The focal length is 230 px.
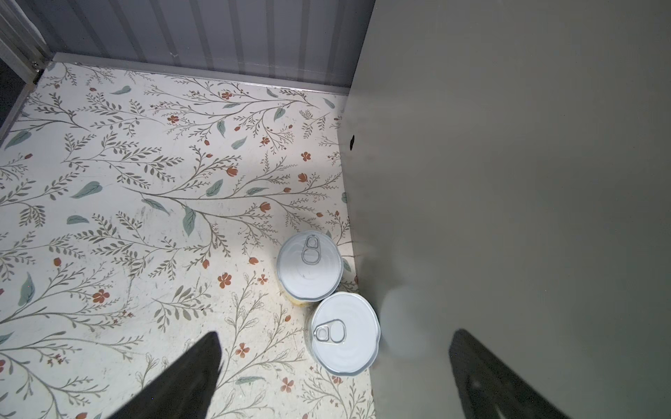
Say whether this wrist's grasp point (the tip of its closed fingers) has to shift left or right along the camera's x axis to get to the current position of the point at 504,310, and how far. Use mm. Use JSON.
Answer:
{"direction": "right", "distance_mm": 83}

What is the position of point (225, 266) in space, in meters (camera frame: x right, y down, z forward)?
(-0.141, 0.068, 0.301)

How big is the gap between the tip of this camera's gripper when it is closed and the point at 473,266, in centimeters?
9.0

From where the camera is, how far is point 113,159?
326mm

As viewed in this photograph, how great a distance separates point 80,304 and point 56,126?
0.804 ft

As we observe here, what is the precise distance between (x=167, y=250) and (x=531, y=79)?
14.46 inches

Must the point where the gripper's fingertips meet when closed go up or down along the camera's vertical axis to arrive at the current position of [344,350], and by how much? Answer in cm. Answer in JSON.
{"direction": "down", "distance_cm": 8.2}

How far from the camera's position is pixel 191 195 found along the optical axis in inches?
12.94

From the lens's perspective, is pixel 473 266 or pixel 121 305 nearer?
pixel 473 266

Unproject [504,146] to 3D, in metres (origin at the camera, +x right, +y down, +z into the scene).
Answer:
(0.080, -0.028, 0.112)

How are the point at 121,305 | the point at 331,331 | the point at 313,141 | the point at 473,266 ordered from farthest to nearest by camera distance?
1. the point at 313,141
2. the point at 121,305
3. the point at 331,331
4. the point at 473,266

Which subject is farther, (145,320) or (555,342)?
(145,320)

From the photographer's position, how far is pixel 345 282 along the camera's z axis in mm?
326

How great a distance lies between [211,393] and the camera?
0.088 m

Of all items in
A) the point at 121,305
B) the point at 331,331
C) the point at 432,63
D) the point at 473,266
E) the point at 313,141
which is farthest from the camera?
the point at 313,141

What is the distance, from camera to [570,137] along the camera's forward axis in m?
0.086

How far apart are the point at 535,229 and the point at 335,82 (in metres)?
0.491

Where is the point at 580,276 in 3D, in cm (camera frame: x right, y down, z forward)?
(8.8, 2.2, 8.4)

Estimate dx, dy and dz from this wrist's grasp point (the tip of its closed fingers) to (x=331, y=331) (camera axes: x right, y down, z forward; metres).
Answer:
(-0.003, 0.066, 0.148)

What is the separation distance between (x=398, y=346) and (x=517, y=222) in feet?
0.533

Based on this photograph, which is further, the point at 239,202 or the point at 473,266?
the point at 239,202

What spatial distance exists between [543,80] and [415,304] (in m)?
0.155

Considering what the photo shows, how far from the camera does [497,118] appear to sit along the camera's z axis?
4.54 inches

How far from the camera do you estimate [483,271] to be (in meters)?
0.126

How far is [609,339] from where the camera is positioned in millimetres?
77

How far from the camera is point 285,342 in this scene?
28.2 cm

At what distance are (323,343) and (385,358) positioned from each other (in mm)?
68
